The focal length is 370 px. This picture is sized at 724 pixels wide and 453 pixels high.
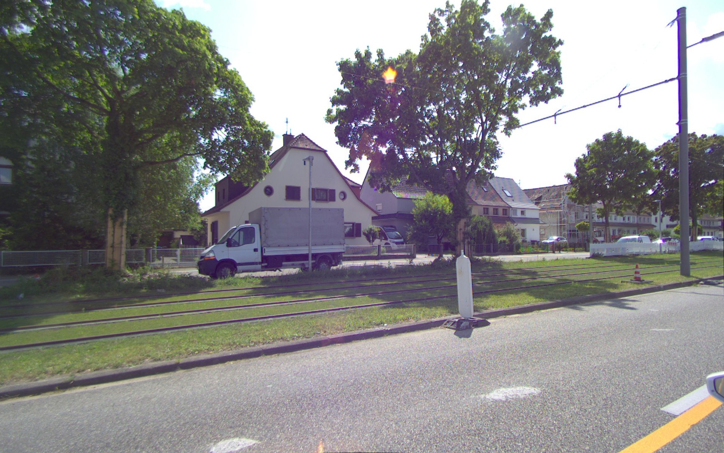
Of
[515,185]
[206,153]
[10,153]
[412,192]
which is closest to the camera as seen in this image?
[206,153]

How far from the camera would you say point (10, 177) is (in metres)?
21.1

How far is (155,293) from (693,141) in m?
48.9

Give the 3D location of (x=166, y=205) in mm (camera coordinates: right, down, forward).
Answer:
(-10084, -1163, 18931)

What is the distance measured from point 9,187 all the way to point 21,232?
5.72 meters

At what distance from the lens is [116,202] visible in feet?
40.1

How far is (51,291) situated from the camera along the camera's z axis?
1007 centimetres

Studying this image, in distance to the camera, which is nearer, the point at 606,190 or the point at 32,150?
the point at 32,150

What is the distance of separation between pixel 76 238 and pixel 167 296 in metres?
15.1

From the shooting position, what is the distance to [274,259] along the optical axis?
15.1 metres

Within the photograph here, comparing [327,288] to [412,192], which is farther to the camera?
[412,192]

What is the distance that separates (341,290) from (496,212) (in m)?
43.5

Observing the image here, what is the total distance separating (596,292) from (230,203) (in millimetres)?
24210

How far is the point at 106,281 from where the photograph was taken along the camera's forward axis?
36.2ft

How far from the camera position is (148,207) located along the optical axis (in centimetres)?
2066

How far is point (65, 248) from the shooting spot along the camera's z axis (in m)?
19.1

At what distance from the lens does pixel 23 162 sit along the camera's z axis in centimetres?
1846

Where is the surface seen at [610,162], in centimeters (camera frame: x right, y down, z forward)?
(1907, -497, 2878)

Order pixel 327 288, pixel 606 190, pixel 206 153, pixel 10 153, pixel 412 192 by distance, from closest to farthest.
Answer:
pixel 327 288, pixel 206 153, pixel 10 153, pixel 606 190, pixel 412 192

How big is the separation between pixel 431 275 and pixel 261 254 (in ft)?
22.1

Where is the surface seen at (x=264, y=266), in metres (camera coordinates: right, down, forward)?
(-4.14, 1.49, 15.31)

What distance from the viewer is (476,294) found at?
9.53 m

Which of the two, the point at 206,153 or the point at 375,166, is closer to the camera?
the point at 206,153
